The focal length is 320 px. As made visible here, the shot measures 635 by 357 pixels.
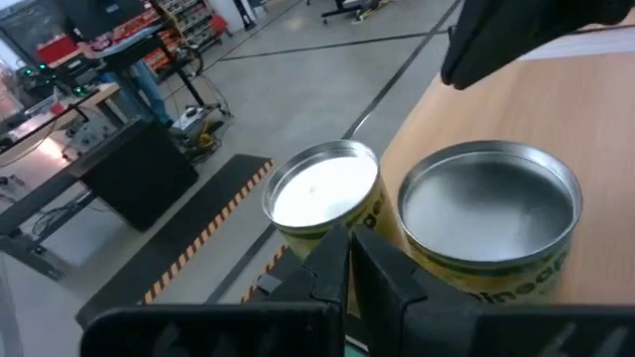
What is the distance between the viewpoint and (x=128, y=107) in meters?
2.557

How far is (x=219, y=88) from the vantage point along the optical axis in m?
3.910

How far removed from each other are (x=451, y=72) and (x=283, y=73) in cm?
358.0

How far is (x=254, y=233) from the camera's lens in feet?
5.929

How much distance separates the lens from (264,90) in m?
3.338

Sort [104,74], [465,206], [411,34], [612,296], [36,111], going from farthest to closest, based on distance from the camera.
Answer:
[411,34], [104,74], [36,111], [612,296], [465,206]

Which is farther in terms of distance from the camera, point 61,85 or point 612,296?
point 61,85

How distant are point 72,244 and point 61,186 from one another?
1.959 feet

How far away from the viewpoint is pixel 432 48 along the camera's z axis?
8.772ft

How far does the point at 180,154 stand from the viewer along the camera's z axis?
2.345m

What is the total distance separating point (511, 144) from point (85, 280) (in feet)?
8.563

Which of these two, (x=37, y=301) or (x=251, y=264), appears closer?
(x=251, y=264)

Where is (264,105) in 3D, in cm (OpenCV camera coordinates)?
(-53.3, -72.3, 306.6)

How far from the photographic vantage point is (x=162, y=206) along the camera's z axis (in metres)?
2.324

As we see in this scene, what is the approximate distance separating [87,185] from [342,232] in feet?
7.813

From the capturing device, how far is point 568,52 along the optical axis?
13.14 inches

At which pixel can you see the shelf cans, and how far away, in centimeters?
(322, 193), 16.7 centimeters

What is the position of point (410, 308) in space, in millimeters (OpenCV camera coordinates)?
(16, 22, 56)
